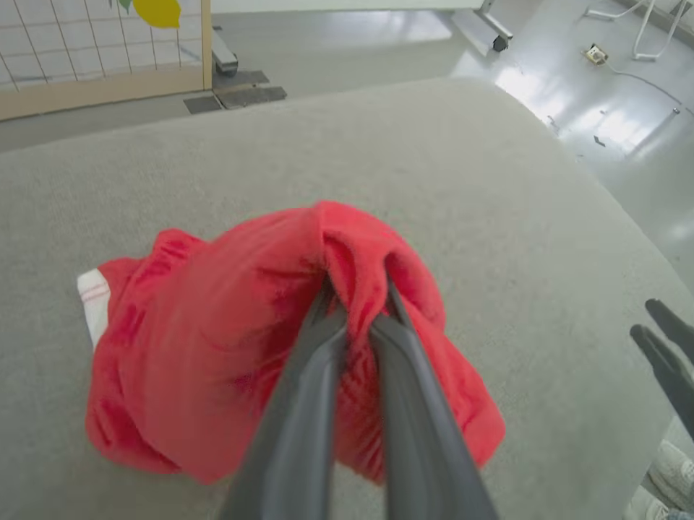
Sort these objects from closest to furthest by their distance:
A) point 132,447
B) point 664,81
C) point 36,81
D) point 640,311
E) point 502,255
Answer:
1. point 132,447
2. point 502,255
3. point 640,311
4. point 36,81
5. point 664,81

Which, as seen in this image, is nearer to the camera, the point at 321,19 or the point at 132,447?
the point at 132,447

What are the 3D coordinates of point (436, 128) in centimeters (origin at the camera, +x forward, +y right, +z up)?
(40.1, 10.3, 15.2)

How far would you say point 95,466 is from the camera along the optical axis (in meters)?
0.171

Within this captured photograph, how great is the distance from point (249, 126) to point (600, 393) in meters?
0.386

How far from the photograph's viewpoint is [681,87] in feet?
5.944

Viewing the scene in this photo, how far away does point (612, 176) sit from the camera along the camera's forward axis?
1190 mm

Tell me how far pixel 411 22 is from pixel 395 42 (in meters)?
0.171

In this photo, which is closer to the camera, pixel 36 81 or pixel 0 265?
pixel 0 265

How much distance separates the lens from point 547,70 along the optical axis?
1.410 m

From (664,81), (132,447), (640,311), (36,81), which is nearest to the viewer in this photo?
(132,447)

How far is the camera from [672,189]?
1285mm

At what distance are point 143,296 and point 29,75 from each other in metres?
0.677

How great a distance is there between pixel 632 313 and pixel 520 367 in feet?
0.580

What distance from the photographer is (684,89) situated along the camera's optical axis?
1.803 meters

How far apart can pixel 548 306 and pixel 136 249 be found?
1.096ft

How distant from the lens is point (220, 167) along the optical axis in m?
0.284

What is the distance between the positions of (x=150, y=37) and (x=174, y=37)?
0.044 metres

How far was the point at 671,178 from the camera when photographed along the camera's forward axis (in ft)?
4.335

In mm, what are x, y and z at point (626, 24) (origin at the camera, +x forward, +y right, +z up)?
(2044, 1719, 1450)

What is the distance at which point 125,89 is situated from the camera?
693 millimetres

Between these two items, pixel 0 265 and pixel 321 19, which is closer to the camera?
pixel 0 265

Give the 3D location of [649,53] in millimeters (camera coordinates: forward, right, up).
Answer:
(1911, 1735, 1186)
